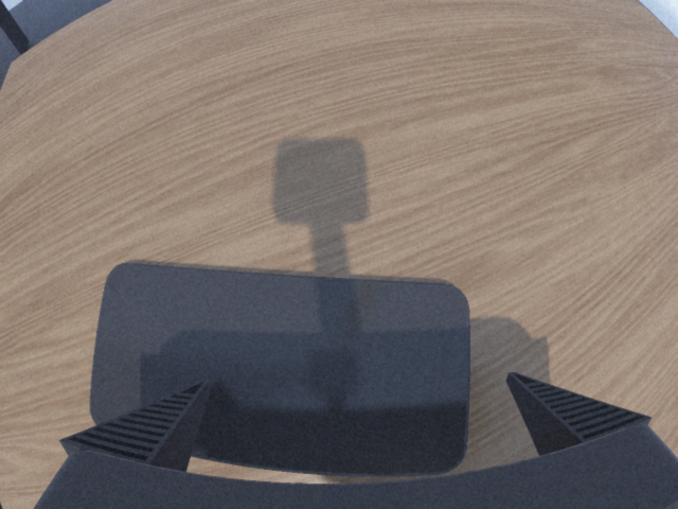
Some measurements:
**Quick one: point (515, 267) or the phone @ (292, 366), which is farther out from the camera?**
Of the phone @ (292, 366) and point (515, 267), the more remote from the camera is point (515, 267).

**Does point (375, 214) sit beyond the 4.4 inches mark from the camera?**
Yes.

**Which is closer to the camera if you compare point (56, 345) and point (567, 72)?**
Measured from the camera, the closer of point (56, 345) and point (567, 72) is point (56, 345).

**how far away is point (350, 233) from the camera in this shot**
Seen from the camera, point (350, 233) lies at a depth of 5.8 inches.

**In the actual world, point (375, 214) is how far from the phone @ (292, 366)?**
The estimated distance from the phone @ (292, 366) to point (375, 214) is 2.9 inches.

